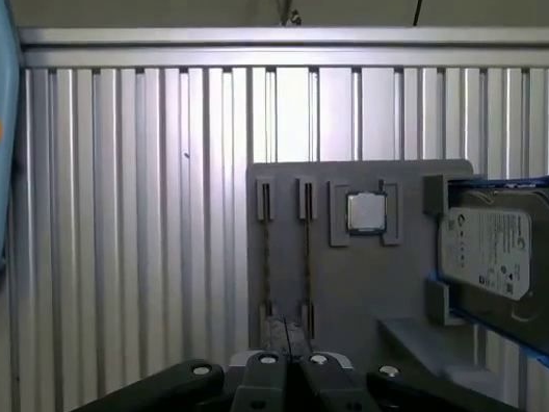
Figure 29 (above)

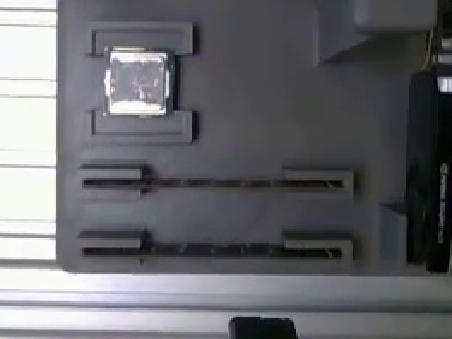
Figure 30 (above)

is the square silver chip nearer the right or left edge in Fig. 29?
right
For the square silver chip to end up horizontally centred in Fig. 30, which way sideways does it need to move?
right
